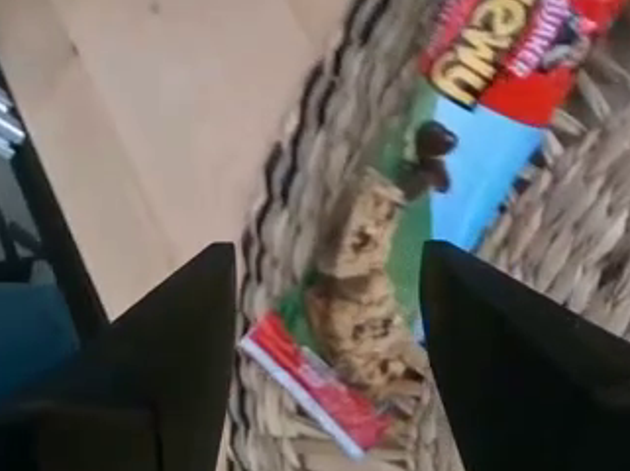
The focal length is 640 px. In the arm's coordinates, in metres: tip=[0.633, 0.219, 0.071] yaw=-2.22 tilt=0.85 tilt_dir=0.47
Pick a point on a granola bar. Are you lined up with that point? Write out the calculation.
Granola bar: at (464, 138)
Spot straight below the gripper: (488, 231)
Offset right in the picture ~ 0.004 m
Offset up in the picture ~ 0.022 m
Picture right, in the arm's axes = (cos(yaw), sin(yaw)) = (cos(-2.22), sin(-2.22)) = (-0.605, -0.797)
Picture up, in the arm's axes = (-sin(yaw), cos(yaw)) = (0.797, -0.605)
Move = offset right * picture right + offset up * picture up = 0.004 * (-0.605, -0.797) + 0.022 * (0.797, -0.605) = (0.015, -0.016) m
Goal = tip + move = (0.633, 0.219) + (0.015, -0.016) = (0.648, 0.203) m
Distance to move = sqrt(0.015**2 + (-0.016)**2) = 0.022 m
Lined up (within 0.02 m)? 0.022 >= 0.02, so no
